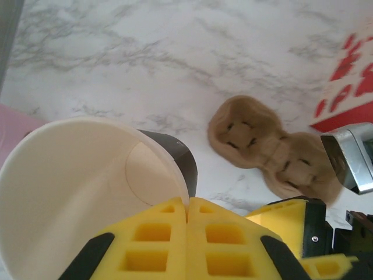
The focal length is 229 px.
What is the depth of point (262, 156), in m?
0.352
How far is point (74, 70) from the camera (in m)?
0.442
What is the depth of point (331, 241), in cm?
19.3
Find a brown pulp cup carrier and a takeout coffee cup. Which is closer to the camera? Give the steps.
Brown pulp cup carrier: at (274, 153), depth: about 34.7 cm
Takeout coffee cup: at (88, 175), depth: about 14.9 cm
Compare the depths: 14.9 < 34.7
Closer: takeout coffee cup
